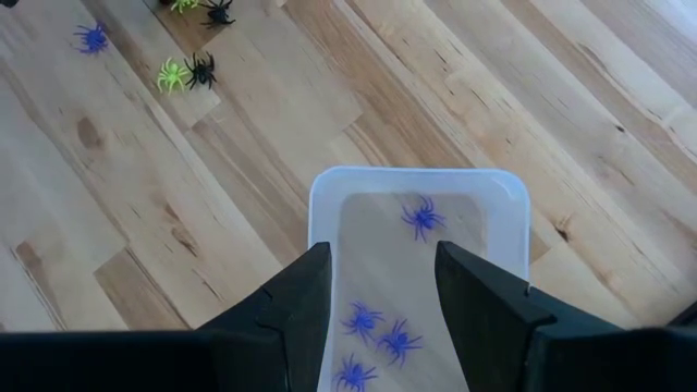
Operator: Tell me the distance from the viewpoint to the spot at pixel (72,54). Give it in centimetres. Roughly is fine. Digits only.
Robot: 31
Operator: Is the spot at pixel (504,218) or the spot at pixel (98,74) the nearer one?
Robot: spot at pixel (504,218)
Operator: Give me the direct distance from the spot at pixel (453,90) to the spot at pixel (72,54). Give it in centimetres. Roughly is fine. Digits only.
Robot: 34
Operator: Find the real distance, not the image one, between the spot at pixel (425,88) and the spot at pixel (450,65). Give it in centimetres. Roughly is fine. Digits only.
Robot: 3
Operator: How far from the camera would you say the spot at pixel (453,90) is in centimetres? Roughly is fine. Digits only.
Robot: 28
